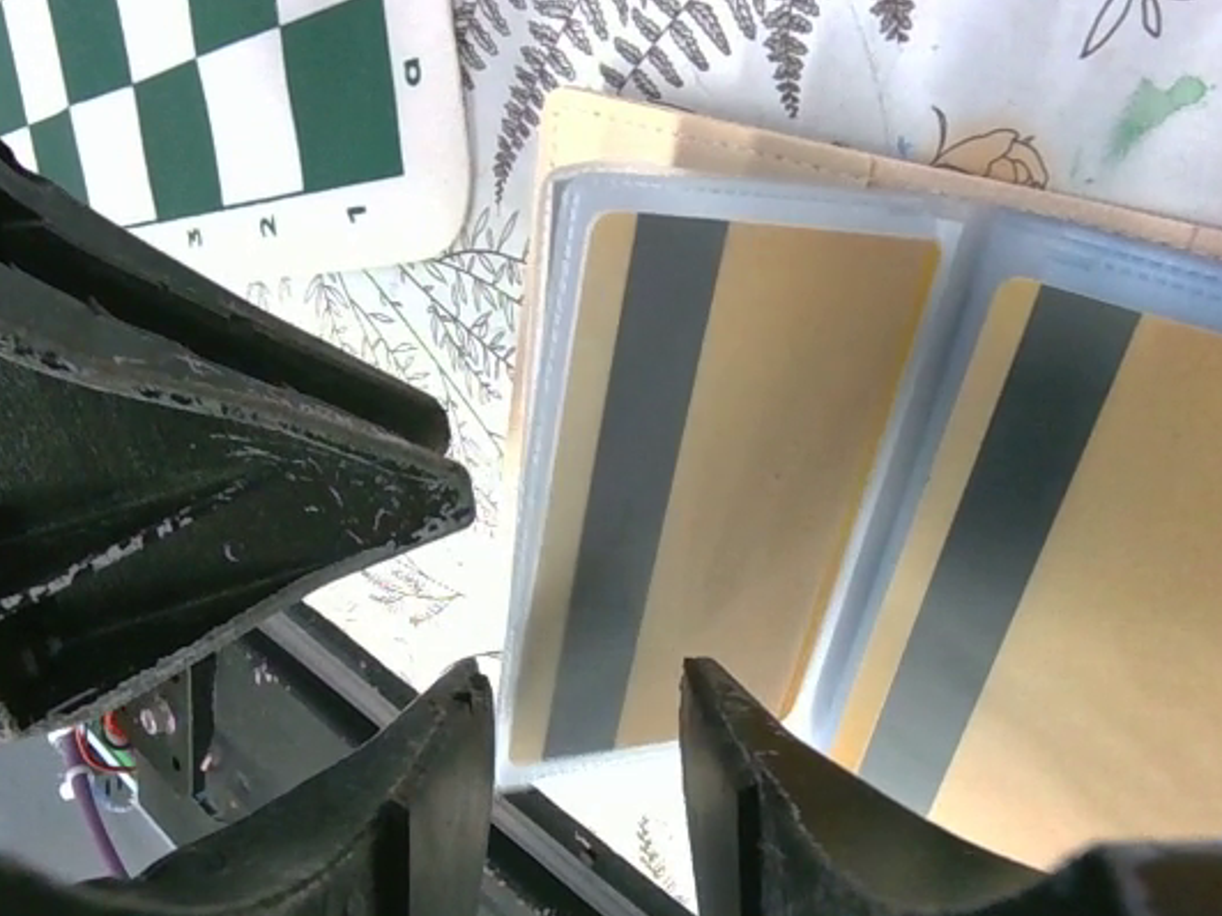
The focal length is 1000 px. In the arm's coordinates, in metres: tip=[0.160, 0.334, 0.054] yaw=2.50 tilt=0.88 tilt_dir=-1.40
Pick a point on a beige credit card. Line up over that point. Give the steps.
Beige credit card: pixel (735, 371)
Spot straight below the gripper: (591, 676)
Gap right in the image ≈ 0.016 m
Gap up in the image ≈ 0.046 m
Image right, in the arm's axes = (cos(yaw), sin(yaw)) = (cos(2.50), sin(2.50)) = (-0.801, 0.598)
Image up, in the arm's axes = (-sin(yaw), cos(yaw)) = (-0.598, -0.801)
Move = gap right * image right + gap up * image up = 0.016 * (-0.801, 0.598) + 0.046 * (-0.598, -0.801) = (-0.040, -0.027) m
Target = tip + move = (0.160, 0.334) + (-0.040, -0.027) = (0.120, 0.307) m
Length of the move = sqrt((-0.040)^2 + (-0.027)^2) = 0.048 m
Lined up already (within 0.02 m)? 0.048 >= 0.02, so no
